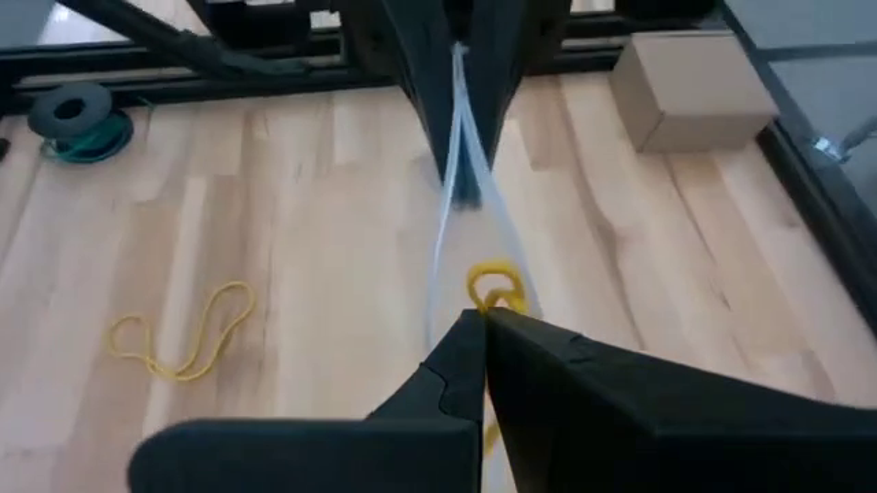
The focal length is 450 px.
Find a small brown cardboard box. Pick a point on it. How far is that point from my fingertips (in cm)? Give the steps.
Where the fingertips would meet: at (483, 324), depth ≈ 10.9 cm
Small brown cardboard box: at (692, 97), depth ≈ 38.4 cm
Ahead = object depth - fingertip depth = 38.4 - 10.9 = 27.5 cm
Right of the fingertips ≈ 20.9 cm
Down from the fingertips ≈ -15.0 cm
Total distance = √(ahead² + right² + down²) = √(27.5² + 20.9² + (-15.0)²) = 37.7 cm
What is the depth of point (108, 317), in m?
0.33
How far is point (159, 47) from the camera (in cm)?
38.3
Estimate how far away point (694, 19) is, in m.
0.16
